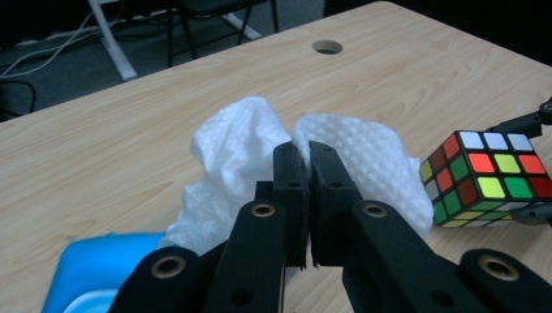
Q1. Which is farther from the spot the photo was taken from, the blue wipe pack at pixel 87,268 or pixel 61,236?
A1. Pixel 61,236

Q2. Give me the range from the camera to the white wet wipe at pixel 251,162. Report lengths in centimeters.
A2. 12.1 cm

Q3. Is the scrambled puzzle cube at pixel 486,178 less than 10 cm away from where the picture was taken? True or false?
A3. False

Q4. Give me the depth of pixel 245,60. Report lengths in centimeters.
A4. 43.1 cm

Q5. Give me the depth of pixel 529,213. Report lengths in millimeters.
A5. 188 mm

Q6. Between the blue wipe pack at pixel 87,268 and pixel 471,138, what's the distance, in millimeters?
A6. 263 mm

